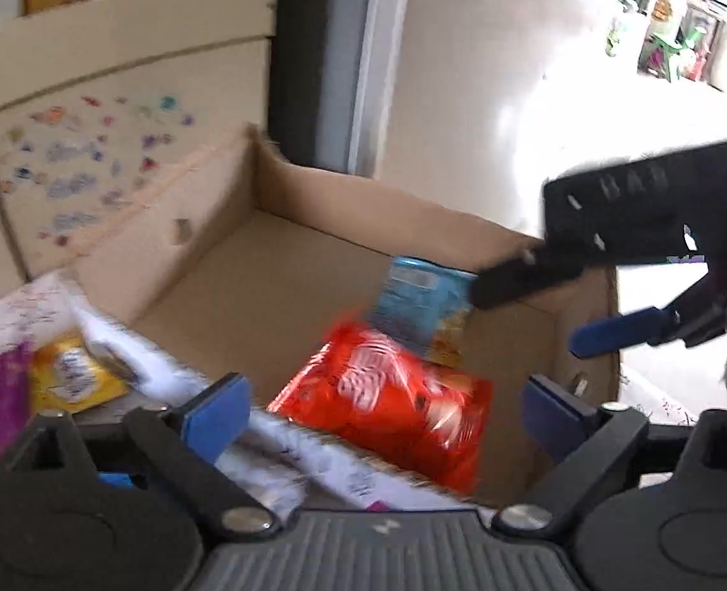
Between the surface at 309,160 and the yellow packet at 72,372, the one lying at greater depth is the surface at 309,160.
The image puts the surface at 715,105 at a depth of 2741 mm.
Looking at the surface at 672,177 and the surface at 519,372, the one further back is the surface at 519,372.
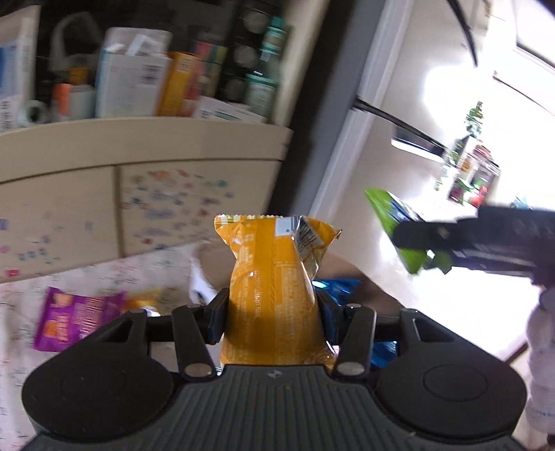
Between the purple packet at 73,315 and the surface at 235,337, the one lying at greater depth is the purple packet at 73,315.
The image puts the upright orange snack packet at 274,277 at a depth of 118 mm.
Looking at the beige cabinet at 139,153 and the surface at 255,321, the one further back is the beige cabinet at 139,153.
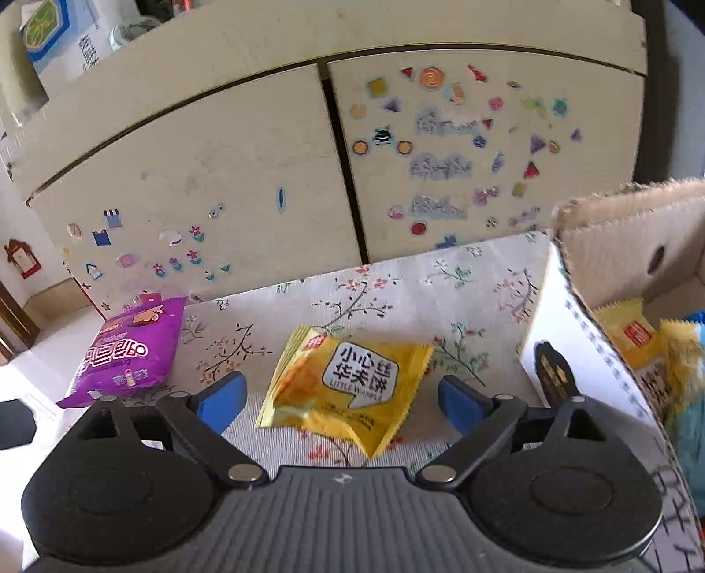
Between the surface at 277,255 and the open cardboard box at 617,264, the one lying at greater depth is the surface at 277,255.
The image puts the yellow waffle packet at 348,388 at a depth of 152 mm.
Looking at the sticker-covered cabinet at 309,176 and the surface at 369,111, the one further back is the sticker-covered cabinet at 309,176.
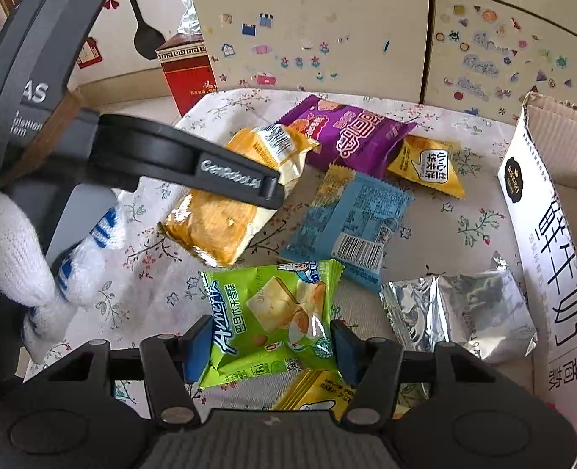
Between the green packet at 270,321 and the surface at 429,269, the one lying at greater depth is the surface at 429,269.
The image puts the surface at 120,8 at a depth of 718 mm.
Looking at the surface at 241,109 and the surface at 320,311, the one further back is the surface at 241,109.
